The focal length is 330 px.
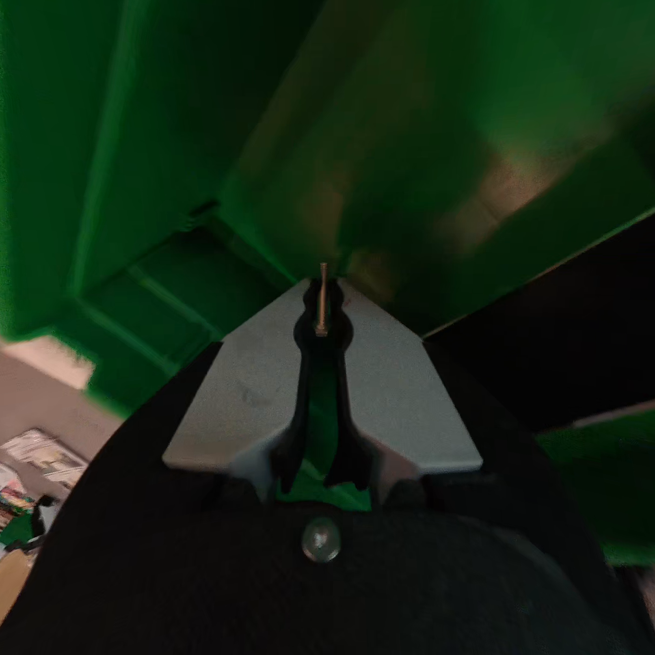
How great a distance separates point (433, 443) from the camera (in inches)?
2.75

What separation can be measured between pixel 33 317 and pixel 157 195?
60 millimetres

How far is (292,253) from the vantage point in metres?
0.175

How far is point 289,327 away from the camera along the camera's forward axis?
0.334 feet

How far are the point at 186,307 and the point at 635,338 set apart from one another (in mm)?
165

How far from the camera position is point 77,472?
618 mm

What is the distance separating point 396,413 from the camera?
2.98 inches

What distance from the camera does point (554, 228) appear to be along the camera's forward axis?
0.427 ft

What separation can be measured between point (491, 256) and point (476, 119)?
0.056m

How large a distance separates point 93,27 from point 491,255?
5.79 inches

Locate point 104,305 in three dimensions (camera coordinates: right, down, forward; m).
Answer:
(-0.090, -0.010, 0.132)

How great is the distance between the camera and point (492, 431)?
0.237 ft

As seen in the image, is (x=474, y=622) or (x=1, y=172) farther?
(x=1, y=172)

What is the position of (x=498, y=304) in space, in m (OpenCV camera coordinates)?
(0.079, -0.012, 0.152)

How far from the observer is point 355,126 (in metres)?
0.126

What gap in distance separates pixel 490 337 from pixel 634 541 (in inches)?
5.29

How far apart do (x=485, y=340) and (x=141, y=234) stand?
0.493 ft

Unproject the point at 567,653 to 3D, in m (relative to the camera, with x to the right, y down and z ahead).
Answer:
(0.029, 0.039, 0.042)

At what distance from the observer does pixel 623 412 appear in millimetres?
84
